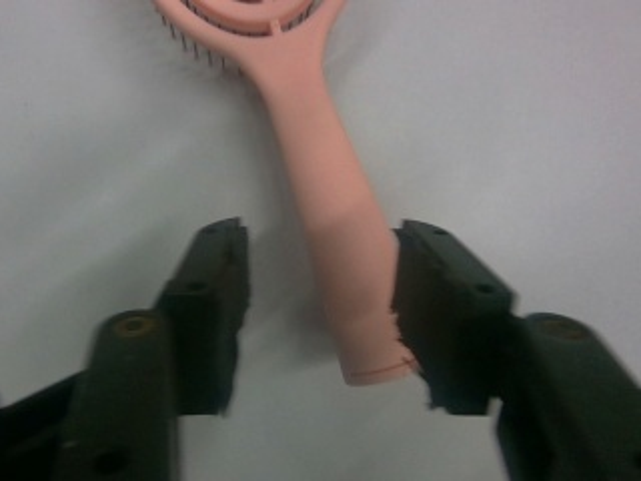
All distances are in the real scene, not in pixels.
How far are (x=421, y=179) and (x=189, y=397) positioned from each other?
4.57 inches

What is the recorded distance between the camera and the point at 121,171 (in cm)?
14.9

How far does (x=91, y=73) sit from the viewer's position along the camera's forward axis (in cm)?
14.9

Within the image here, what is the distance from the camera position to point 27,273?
14.4 cm

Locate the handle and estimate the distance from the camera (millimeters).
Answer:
(335, 219), 127 millimeters

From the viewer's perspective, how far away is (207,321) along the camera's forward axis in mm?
73

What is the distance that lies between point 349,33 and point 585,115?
3.64 inches

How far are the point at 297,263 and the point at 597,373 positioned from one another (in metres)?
0.10

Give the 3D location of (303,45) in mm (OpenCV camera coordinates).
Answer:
(-5, -60, 132)

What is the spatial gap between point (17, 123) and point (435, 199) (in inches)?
6.05

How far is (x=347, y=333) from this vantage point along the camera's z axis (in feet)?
0.41

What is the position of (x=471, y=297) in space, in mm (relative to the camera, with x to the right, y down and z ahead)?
(25, 10, 75)

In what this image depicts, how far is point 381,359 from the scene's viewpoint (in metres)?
0.12

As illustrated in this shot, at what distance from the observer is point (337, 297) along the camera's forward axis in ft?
0.41

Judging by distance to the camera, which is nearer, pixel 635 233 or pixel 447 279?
pixel 447 279

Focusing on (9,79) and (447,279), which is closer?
(447,279)

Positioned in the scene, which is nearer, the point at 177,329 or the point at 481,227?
the point at 177,329

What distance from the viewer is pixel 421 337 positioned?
3.56 inches
